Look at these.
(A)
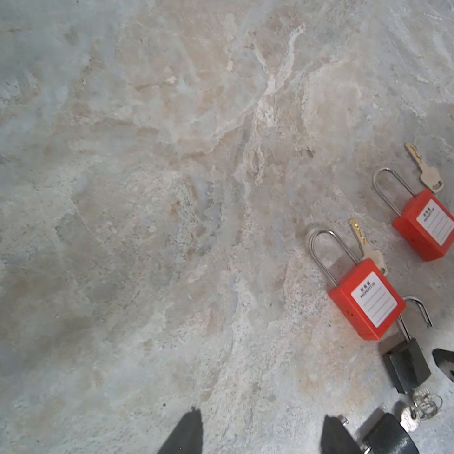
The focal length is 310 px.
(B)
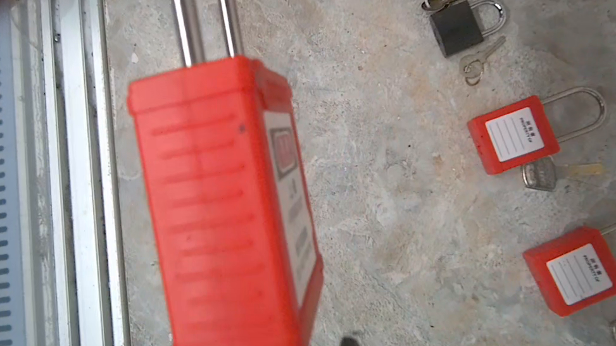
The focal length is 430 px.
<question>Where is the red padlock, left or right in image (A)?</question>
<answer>right</answer>
